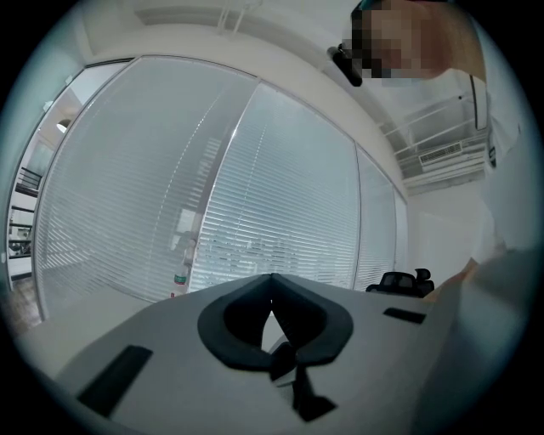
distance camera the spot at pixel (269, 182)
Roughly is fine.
Approximately 65 cm.
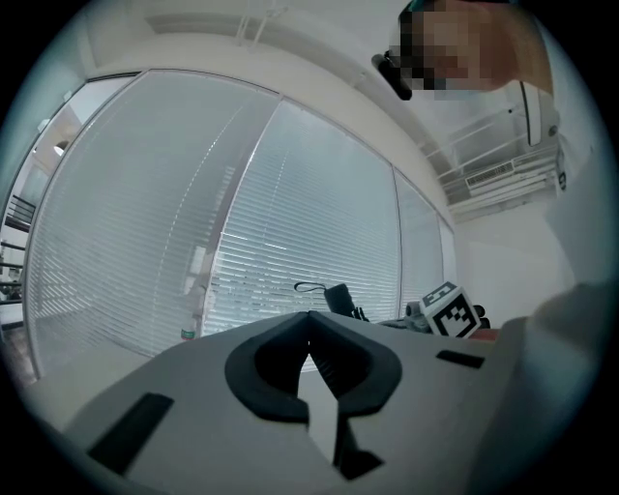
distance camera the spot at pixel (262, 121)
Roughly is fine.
Approximately 64 cm.
